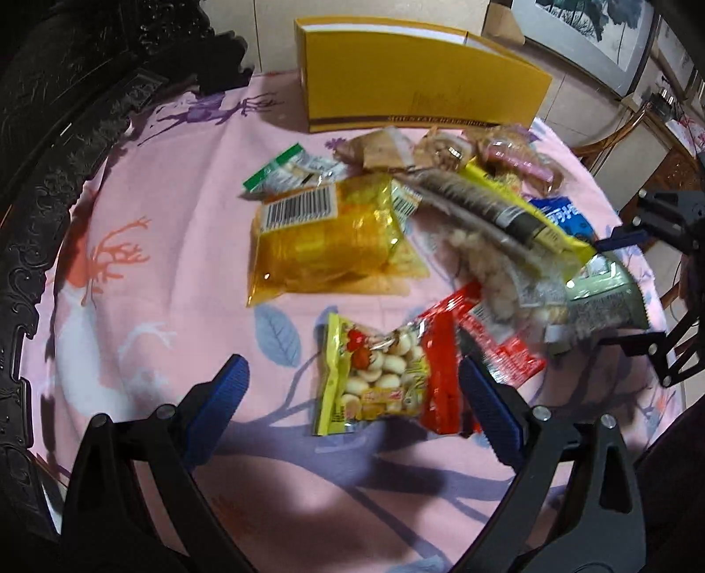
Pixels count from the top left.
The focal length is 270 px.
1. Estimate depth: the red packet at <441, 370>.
0.134 meters
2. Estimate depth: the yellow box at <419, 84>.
0.229 meters
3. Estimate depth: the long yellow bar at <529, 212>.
0.143 meters
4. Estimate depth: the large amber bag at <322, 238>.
0.153 meters
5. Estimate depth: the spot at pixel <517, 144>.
0.203 meters
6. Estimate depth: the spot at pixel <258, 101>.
0.321 meters
